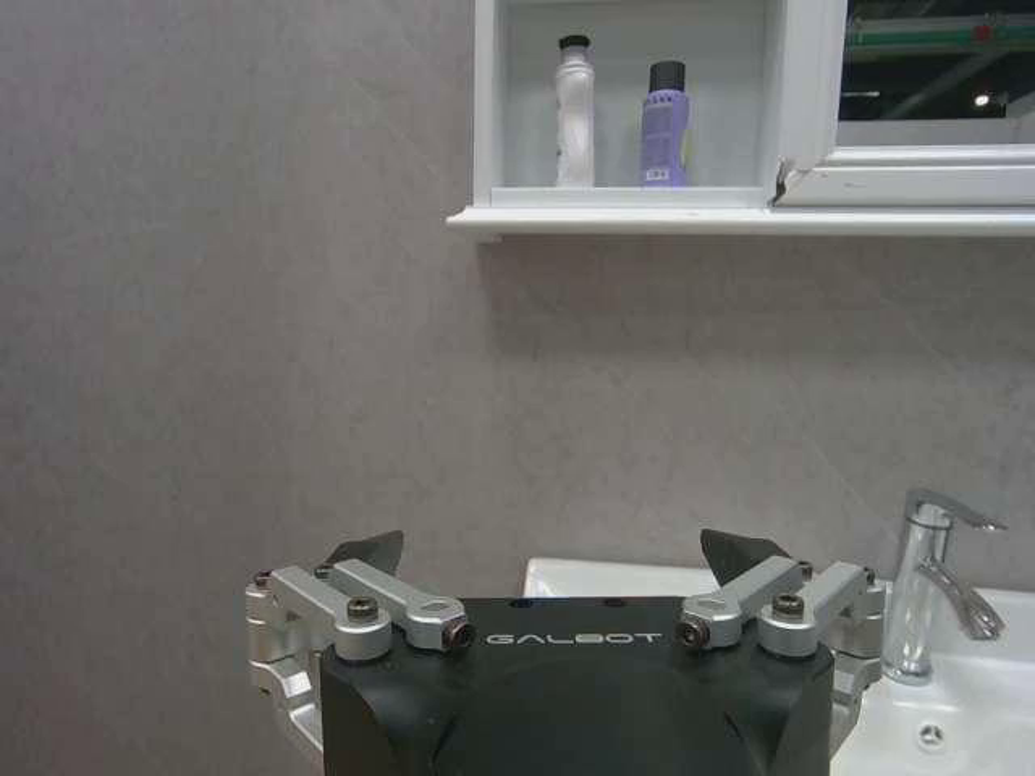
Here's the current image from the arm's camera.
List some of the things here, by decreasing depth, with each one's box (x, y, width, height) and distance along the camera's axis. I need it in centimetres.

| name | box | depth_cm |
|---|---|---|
| white bottle | [556, 36, 39, 152] | 60.2 |
| purple bottle | [640, 61, 51, 127] | 59.5 |
| chrome faucet | [883, 488, 123, 197] | 58.7 |
| white sink | [524, 558, 511, 218] | 58.4 |
| white wall cabinet | [448, 0, 587, 238] | 58.2 |

